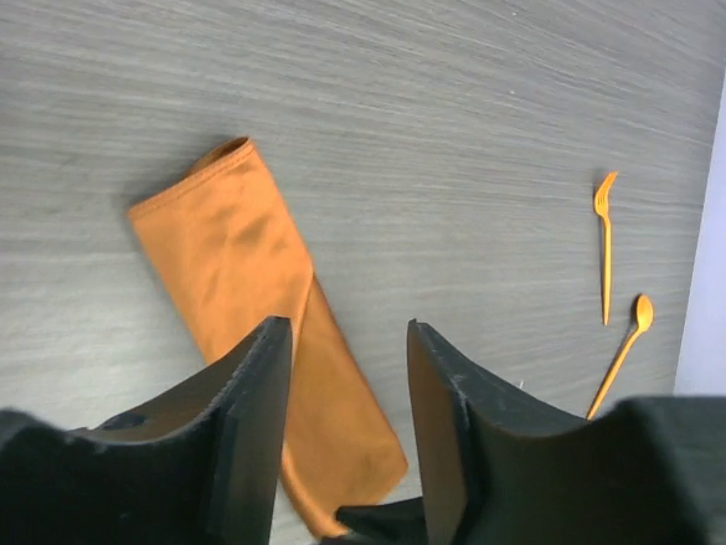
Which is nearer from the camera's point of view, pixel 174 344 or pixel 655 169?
pixel 174 344

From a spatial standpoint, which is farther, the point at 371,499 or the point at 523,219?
the point at 523,219

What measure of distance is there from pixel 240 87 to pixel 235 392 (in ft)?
0.82

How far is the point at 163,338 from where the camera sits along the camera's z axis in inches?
11.37

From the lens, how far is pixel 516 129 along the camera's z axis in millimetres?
434

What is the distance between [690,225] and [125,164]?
69.1 cm

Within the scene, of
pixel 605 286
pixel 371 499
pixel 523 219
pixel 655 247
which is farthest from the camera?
pixel 655 247

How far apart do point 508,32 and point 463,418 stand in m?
0.42

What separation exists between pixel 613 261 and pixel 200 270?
18.62 inches

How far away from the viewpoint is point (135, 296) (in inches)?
10.90

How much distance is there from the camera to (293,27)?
1.000 feet

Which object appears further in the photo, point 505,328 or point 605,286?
point 605,286

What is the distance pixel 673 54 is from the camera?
1.858 ft

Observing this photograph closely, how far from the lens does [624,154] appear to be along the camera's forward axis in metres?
0.54

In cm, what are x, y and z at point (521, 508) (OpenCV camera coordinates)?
(1.8, 2.6, 5.4)

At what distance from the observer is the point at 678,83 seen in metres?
0.58

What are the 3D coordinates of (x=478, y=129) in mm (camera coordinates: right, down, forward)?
(97, -120, 407)

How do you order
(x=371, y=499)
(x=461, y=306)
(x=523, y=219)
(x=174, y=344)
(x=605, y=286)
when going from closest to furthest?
(x=174, y=344), (x=371, y=499), (x=461, y=306), (x=523, y=219), (x=605, y=286)

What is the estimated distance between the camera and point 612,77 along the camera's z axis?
1.656ft

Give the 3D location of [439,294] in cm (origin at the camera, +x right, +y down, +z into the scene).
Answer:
(6.5, 1.9, 41.1)

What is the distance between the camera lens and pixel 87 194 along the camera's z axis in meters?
0.26

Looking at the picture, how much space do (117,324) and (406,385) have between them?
0.749 feet

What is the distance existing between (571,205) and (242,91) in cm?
35.2
